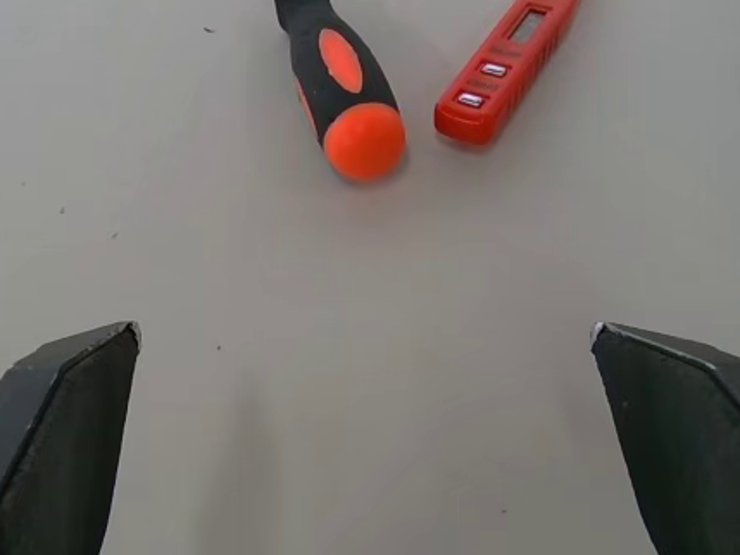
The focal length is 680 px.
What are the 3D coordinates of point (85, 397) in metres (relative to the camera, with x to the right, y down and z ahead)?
(-0.033, 0.014, 0.077)

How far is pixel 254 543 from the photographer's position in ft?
0.450

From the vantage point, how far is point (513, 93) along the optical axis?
7.42 inches

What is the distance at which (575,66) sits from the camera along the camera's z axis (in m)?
0.200

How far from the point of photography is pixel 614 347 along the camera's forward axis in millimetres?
101

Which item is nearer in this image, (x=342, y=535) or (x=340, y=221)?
(x=342, y=535)

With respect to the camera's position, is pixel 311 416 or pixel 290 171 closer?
pixel 311 416

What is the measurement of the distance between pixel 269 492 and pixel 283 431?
0.044ft

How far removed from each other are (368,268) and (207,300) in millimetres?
41

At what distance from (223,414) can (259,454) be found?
0.013 meters

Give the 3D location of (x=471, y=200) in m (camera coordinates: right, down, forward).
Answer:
(0.026, -0.019, 0.178)

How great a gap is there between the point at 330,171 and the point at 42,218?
0.085 metres

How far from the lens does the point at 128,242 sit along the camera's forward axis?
184mm

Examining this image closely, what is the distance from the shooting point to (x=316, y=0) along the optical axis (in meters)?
0.212

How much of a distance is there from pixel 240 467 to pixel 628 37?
161 millimetres

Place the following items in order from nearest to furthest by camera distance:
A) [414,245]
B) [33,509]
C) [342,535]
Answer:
[33,509]
[342,535]
[414,245]

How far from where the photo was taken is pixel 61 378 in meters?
0.072

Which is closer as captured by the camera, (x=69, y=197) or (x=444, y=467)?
(x=444, y=467)

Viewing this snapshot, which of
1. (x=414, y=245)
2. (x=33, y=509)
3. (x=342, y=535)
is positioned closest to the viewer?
(x=33, y=509)

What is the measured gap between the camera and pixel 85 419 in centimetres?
7.6

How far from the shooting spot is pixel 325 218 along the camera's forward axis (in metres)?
0.180

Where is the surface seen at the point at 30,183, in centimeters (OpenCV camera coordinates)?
(-10.3, -2.9, 20.1)

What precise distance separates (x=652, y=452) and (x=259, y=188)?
5.05 inches
